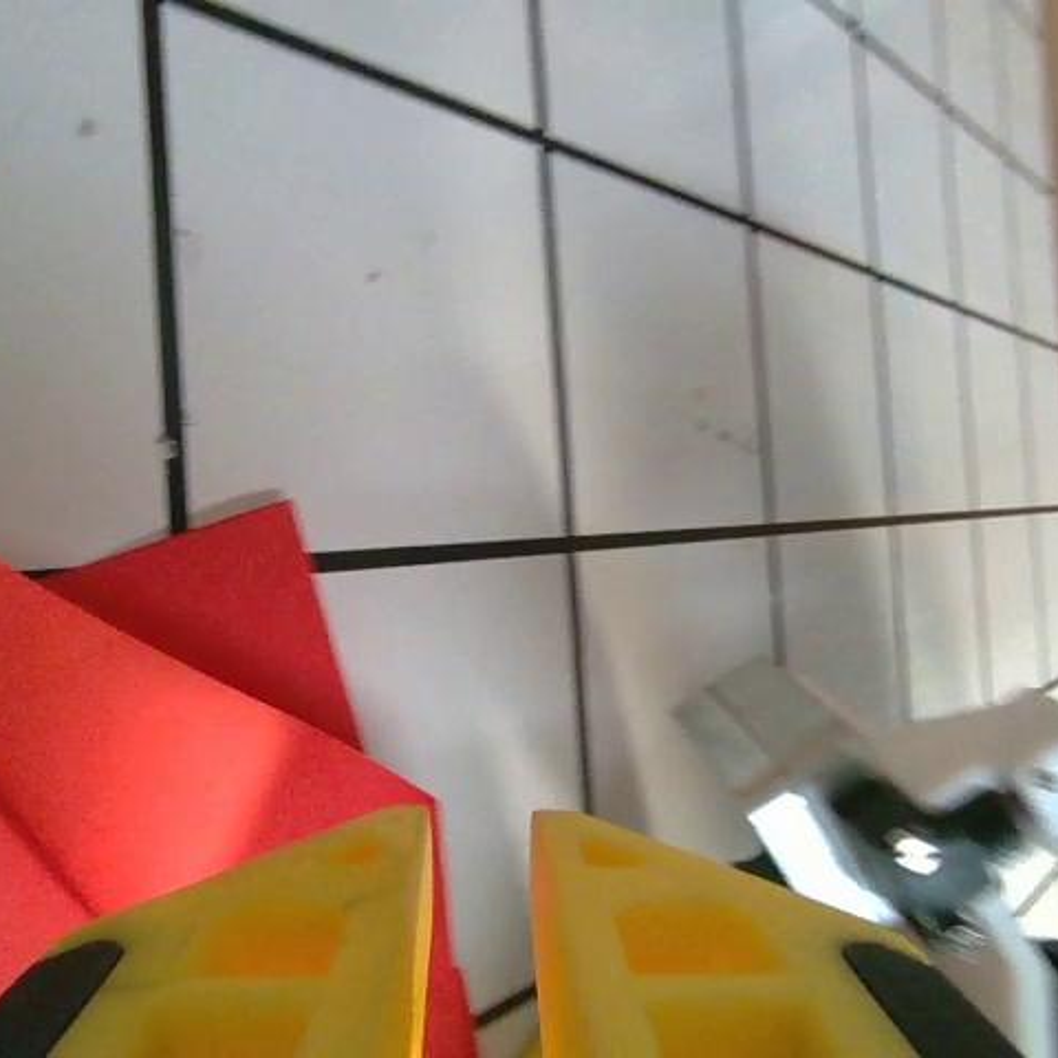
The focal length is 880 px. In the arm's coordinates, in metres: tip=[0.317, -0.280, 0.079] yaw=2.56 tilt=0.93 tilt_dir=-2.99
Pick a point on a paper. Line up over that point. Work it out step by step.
Paper: at (29, 750)
Spot straight below the gripper: (182, 774)
Error right in the image ~ -0.023 m
Error up in the image ~ 0.006 m
Image right, in the arm's axes = (cos(yaw), sin(yaw)) = (cos(2.56), sin(2.56)) = (-0.836, 0.549)
Image up, in the arm's axes = (-sin(yaw), cos(yaw)) = (-0.549, -0.836)
Move = error right * image right + error up * image up = -0.023 * (-0.836, 0.549) + 0.006 * (-0.549, -0.836) = (0.016, -0.018) m
New position = tip + move = (0.317, -0.280) + (0.016, -0.018) = (0.333, -0.298) m
Distance to move = sqrt(0.016**2 + (-0.018)**2) = 0.024 m
Lined up to begin with (within 0.02 m)? 0.024 >= 0.02, so no
